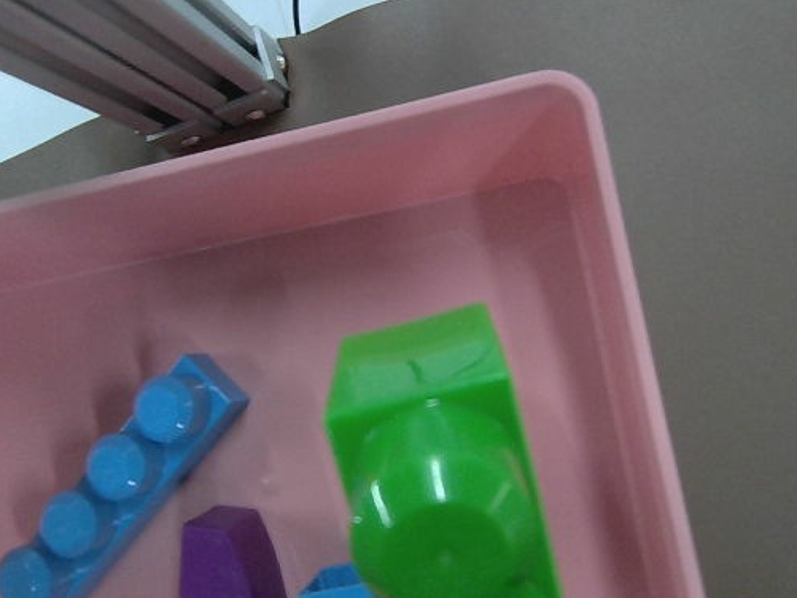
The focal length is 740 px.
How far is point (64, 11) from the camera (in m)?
0.221
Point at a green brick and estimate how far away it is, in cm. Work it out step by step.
Position in the image: (439, 500)
Opposite edges: (351, 512), (534, 470)
Size in the image = sqrt((534 - 351)**2 + (512 - 470)**2) = 188 px
Physical size ~ 3.0 cm
Depth = focal length * physical size / size in the image = 740 * 3.0 / 188 = 11.8 cm
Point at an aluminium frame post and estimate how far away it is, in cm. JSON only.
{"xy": [107, 23], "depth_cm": 23.5}
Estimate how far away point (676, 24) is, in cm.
30.6
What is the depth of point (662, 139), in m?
0.303
